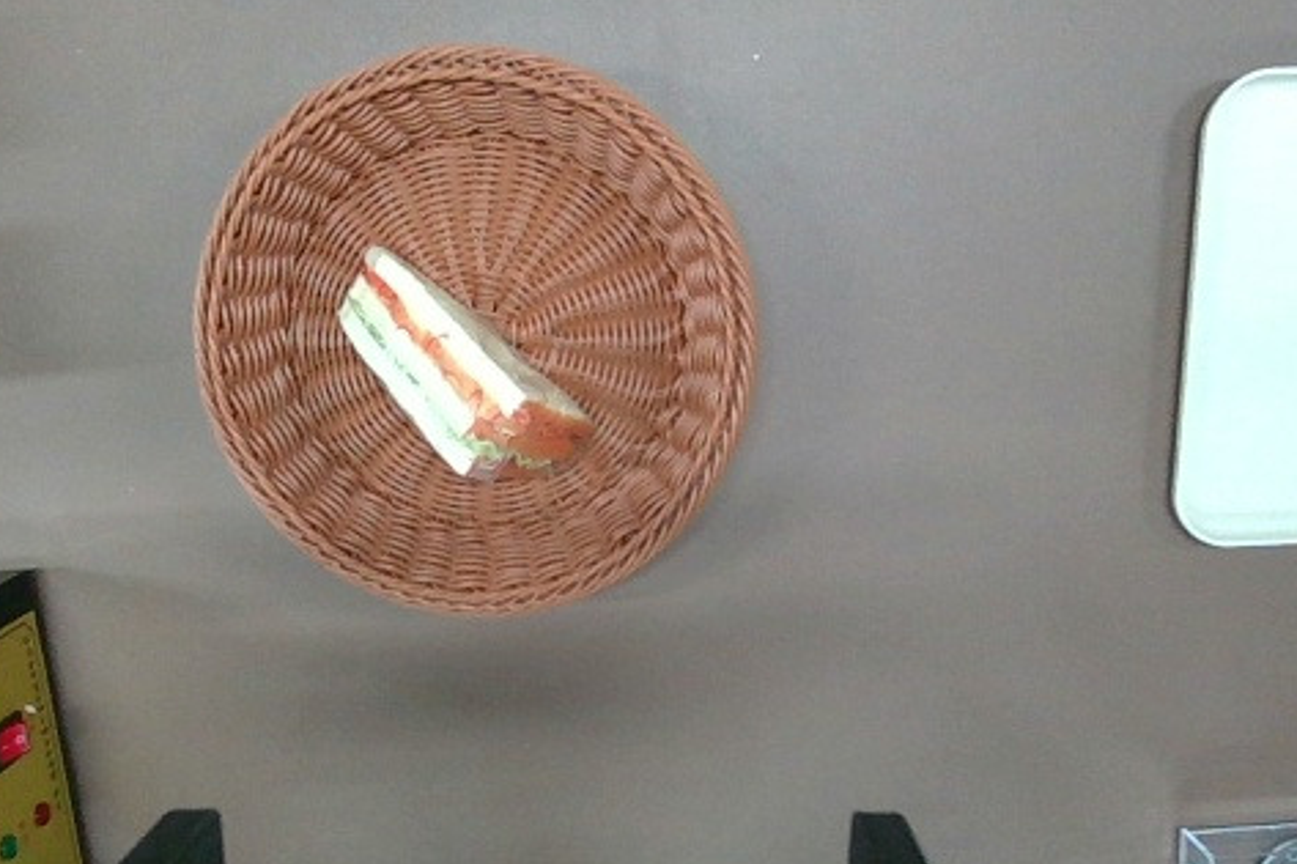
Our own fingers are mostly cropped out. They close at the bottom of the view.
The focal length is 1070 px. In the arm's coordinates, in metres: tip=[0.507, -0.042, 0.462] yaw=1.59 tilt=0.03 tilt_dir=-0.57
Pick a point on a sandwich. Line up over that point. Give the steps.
Sandwich: pixel (459, 363)
Spot straight below the gripper: (610, 432)
Offset right in the picture ~ -0.069 m
Offset up in the picture ~ 0.046 m
Picture right, in the arm's axes = (cos(yaw), sin(yaw)) = (cos(1.59), sin(1.59)) = (-0.019, 1.000)
Picture up, in the arm's axes = (-sin(yaw), cos(yaw)) = (-1.000, -0.019)
Move = offset right * picture right + offset up * picture up = -0.069 * (-0.019, 1.000) + 0.046 * (-1.000, -0.019) = (-0.045, -0.070) m
New position = tip + move = (0.507, -0.042) + (-0.045, -0.070) = (0.462, -0.112) m
Distance to move = sqrt((-0.045)**2 + (-0.070)**2) = 0.083 m
Already lined up (within 0.02 m)? 0.083 >= 0.02, so no
